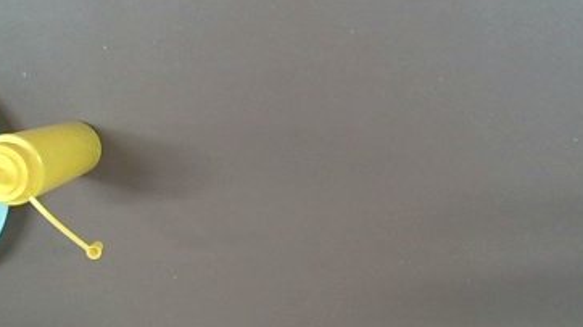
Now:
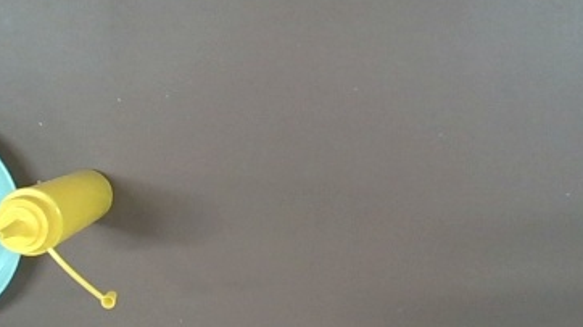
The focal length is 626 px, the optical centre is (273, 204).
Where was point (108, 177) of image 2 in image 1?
[96, 129]
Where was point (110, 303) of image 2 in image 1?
[96, 254]
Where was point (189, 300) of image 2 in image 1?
[182, 255]
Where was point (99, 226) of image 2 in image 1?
[87, 179]
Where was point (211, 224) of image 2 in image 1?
[204, 176]
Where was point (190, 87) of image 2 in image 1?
[178, 32]
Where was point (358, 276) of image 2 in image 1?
[356, 227]
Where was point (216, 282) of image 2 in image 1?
[210, 236]
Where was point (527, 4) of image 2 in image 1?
out of view
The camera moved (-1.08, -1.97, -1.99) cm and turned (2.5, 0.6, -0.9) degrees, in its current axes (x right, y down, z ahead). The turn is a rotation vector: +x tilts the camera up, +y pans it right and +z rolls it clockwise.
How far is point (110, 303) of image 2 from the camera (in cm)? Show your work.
Same point in image 1: (96, 254)
Lens distortion: small
Without the rotation = (96, 254) rotated by (-2.5, -0.6, 0.9) degrees = (87, 279)
Disparity in y = 279 − 303 = -24 px
Pixels from centre = 279 − 204 = 75 px
Depth = (focal length × move down − pixels from centre × move ahead) ÷ disparity = (626 × (-1.97) − 75 × (-1.99)) ÷ (-24) = (-1233.22 − (-149.25)) ÷ (-24) = -1083.97 ÷ (-24) = 45.2 cm
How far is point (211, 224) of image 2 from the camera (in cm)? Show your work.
Same point in image 1: (204, 176)
Lens distortion: small
Without the rotation = (204, 176) rotated by (-2.5, -0.6, 0.9) degrees = (198, 202)
Disparity in y = 202 − 224 = -22 px
Pixels from centre = 202 − 204 = -2 px
Depth = (focal length × move down − pixels from centre × move ahead) ÷ disparity = (626 × (-1.97) − (-2) × (-1.99)) ÷ (-22) = (-1233.22 − 3.98) ÷ (-22) = -1237.2 ÷ (-22) = 56.2 cm
